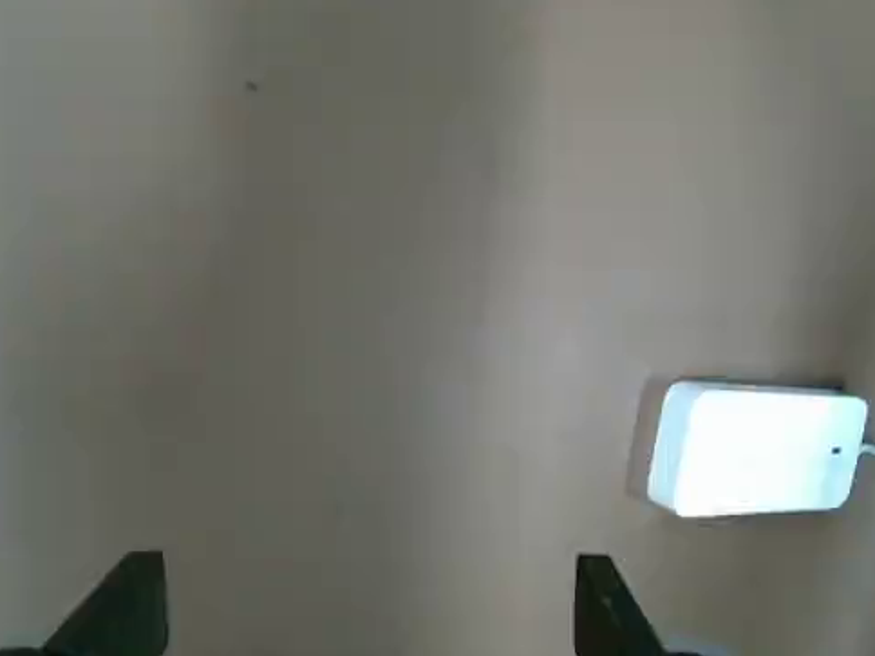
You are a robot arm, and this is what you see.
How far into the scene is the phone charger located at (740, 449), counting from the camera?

Around 46.8 centimetres

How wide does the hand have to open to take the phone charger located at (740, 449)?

Around 9.0 centimetres

